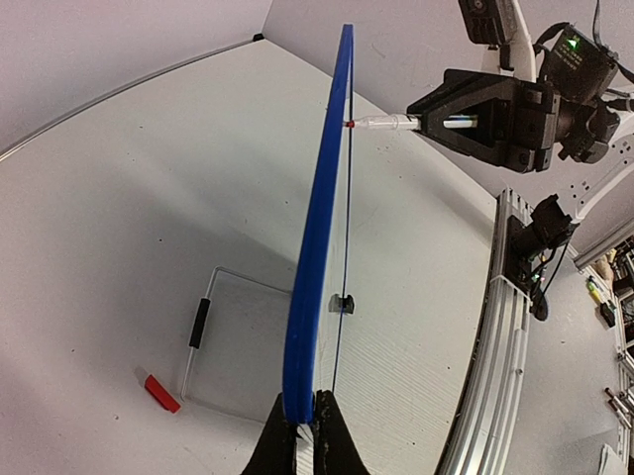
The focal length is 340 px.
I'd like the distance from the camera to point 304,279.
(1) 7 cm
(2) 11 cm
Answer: 1
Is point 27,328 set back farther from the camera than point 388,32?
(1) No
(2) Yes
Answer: 1
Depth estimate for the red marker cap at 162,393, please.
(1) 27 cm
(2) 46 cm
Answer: 1
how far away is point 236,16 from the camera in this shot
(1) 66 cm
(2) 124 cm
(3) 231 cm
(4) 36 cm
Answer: 1
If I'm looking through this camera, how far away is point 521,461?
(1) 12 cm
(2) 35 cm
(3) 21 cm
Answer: 2
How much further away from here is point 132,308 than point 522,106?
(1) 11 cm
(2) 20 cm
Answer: 1
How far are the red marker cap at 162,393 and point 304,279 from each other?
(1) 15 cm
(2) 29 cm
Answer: 2
